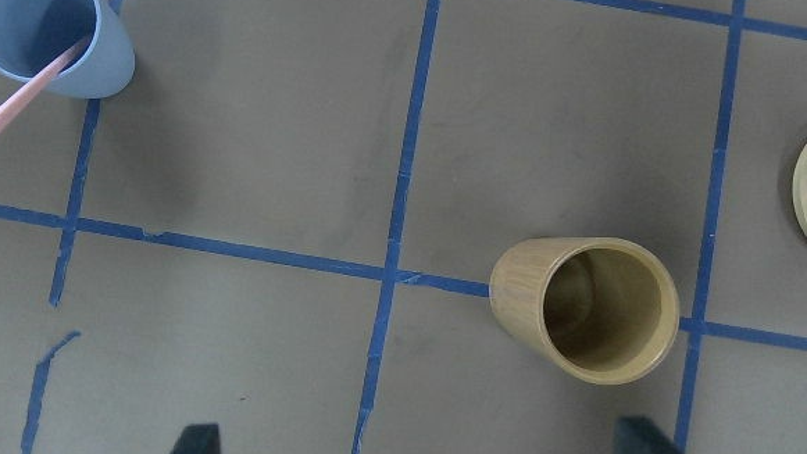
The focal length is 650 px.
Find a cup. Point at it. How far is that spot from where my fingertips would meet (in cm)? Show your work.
Where the fingertips would meet: pixel (412, 433), depth ≈ 16.0 cm
Cup: pixel (592, 304), depth ≈ 47.1 cm
Forward = object depth - fingertip depth = 47.1 - 16.0 = 31.1 cm
Right of the fingertips ≈ 15.4 cm
Down from the fingertips ≈ 1.8 cm
Distance = sqrt(forward^2 + right^2 + down^2) = sqrt(31.1^2 + 15.4^2 + 1.8^2) = 34.8 cm
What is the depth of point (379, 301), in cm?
48.8
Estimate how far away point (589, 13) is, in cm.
50.0
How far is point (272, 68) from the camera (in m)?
0.496
